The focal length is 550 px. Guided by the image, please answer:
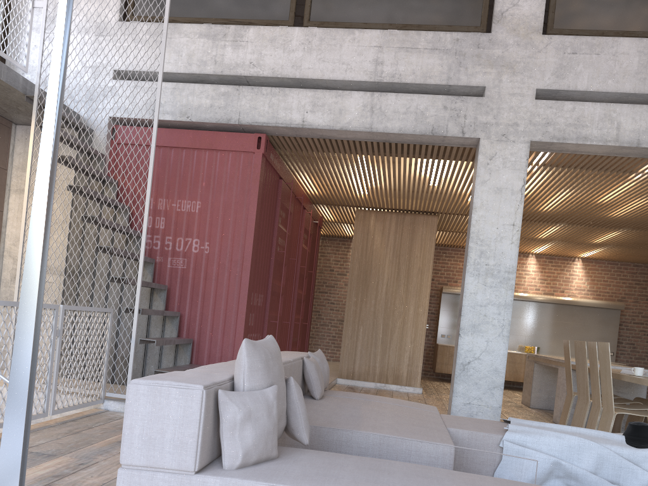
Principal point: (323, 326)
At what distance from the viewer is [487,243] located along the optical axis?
5.99 meters

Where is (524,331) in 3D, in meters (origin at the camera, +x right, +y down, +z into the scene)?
(4.73, 0.11, 13.11)

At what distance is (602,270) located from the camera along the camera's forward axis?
13.3 meters

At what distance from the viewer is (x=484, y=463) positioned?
3925 mm

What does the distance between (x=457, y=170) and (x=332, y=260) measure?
702cm

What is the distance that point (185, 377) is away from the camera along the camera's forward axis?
2427 millimetres

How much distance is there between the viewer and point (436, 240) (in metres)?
13.0

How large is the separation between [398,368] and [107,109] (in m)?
6.16

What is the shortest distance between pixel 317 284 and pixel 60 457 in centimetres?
1076

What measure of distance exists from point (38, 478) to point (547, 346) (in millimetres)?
11984

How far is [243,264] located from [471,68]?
3310 mm

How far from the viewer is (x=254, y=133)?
6.45 metres

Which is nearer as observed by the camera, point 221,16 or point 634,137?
point 634,137

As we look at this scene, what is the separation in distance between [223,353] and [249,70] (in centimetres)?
327

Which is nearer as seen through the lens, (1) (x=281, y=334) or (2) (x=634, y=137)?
(2) (x=634, y=137)

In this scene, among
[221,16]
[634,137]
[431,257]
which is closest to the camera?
[634,137]

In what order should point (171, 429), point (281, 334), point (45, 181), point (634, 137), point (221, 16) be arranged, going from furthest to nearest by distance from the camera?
1. point (281, 334)
2. point (221, 16)
3. point (634, 137)
4. point (45, 181)
5. point (171, 429)

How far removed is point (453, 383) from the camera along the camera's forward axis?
20.0ft

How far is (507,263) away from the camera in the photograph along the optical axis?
19.6 feet

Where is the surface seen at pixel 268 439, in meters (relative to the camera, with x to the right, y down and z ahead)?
(-0.24, 0.50, 2.45)

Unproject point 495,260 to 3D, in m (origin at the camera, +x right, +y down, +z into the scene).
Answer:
(1.85, -0.71, 5.98)

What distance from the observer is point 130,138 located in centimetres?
666

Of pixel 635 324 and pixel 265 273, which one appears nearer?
pixel 265 273
